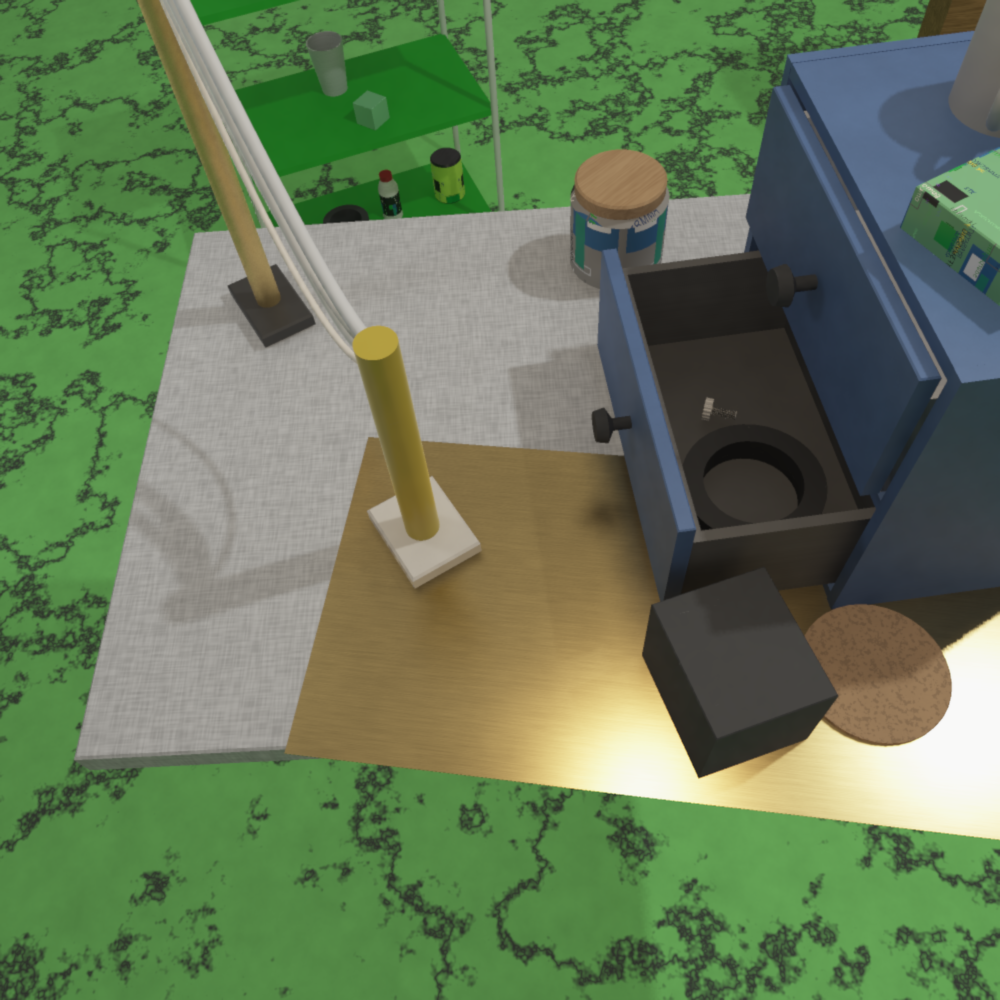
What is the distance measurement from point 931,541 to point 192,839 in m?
1.232

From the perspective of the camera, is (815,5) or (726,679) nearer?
(726,679)

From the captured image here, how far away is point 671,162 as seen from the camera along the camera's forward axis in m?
2.228

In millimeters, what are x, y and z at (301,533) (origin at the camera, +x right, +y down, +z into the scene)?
(-162, 27, 724)

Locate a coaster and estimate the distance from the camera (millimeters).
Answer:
[881,674], 626 millimeters

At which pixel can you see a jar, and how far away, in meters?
[617,212], 0.771 meters

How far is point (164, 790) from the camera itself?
4.748ft

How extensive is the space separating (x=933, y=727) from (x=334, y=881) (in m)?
1.023

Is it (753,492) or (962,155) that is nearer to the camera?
(962,155)

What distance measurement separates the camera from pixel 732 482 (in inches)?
27.96

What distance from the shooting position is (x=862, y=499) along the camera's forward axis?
26.75 inches

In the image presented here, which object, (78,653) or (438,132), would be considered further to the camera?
(438,132)

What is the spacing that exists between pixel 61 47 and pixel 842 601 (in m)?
2.957

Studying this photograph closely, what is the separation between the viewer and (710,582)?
0.635 m

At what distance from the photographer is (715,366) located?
77.6 centimetres

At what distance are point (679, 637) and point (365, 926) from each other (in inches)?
38.71

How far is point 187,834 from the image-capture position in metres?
1.407

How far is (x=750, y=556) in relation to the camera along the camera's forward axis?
1.996ft

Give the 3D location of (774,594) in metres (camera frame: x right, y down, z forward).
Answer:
(0.178, 0.061, 0.576)
